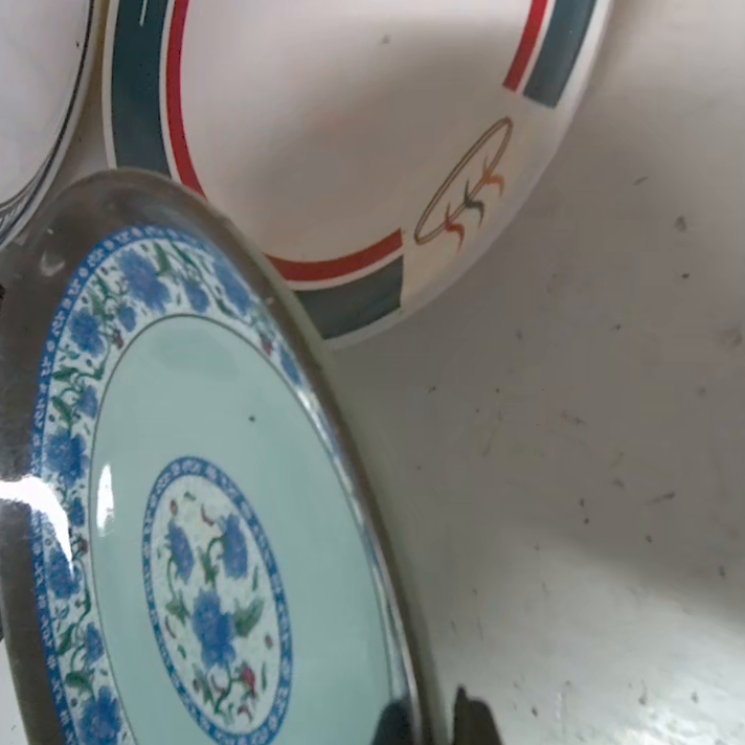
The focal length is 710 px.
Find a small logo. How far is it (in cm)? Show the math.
Pixel: (471, 180)
Edge pixels: (441, 234), (512, 127)
Span in the image = √((512 − 441)² + (234 − 127)²) = 128 px
True span ≈ 2.8 cm
Distance from the camera = focal length × true span / span in the image = 710 × 2.8 / 128 = 15.5 cm
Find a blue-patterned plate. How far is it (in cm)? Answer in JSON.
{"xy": [212, 660], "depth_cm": 13.7}
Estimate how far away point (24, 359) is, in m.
0.154
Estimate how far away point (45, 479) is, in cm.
15.8
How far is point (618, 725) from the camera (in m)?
0.149
